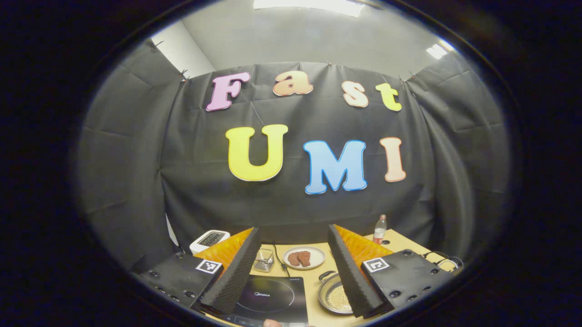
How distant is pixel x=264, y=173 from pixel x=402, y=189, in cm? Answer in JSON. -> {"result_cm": 92.7}
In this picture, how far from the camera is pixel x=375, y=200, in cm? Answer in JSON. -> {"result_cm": 77.7}
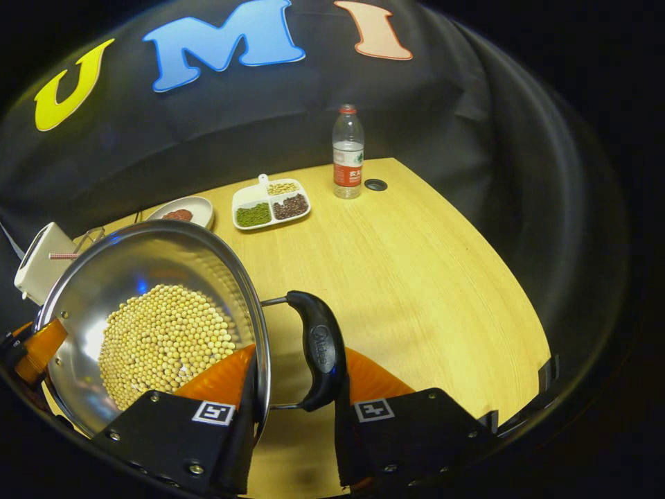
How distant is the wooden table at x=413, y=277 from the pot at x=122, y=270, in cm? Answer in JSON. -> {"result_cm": 38.8}
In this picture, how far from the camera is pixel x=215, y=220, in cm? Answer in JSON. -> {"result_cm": 42.6}
